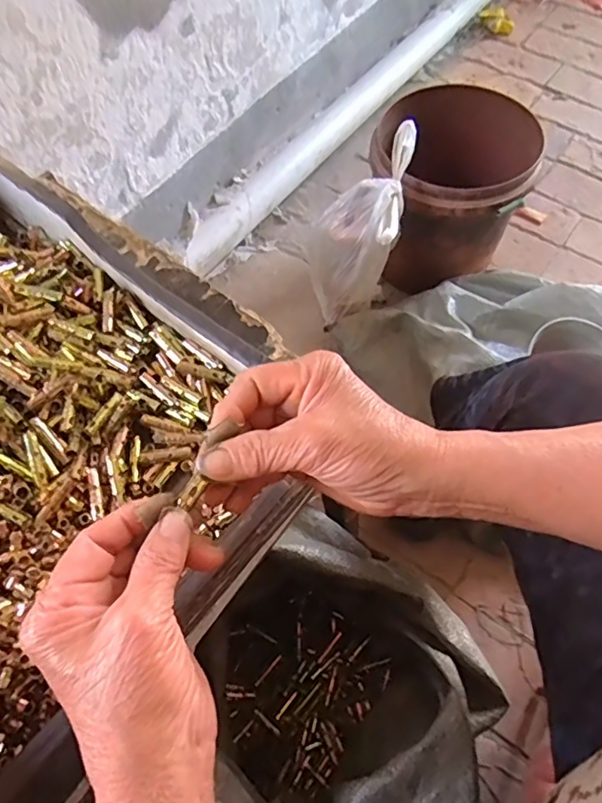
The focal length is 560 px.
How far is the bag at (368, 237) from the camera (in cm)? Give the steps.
Edges: (399, 125), (329, 328)
Real size ≈ 32.6 cm
Apparent size = √((399 − 329)² + (328 − 125)²) = 215 px
Depth = focal length × real size / apparent size = 560 × 32.6 / 215 = 84.9 cm
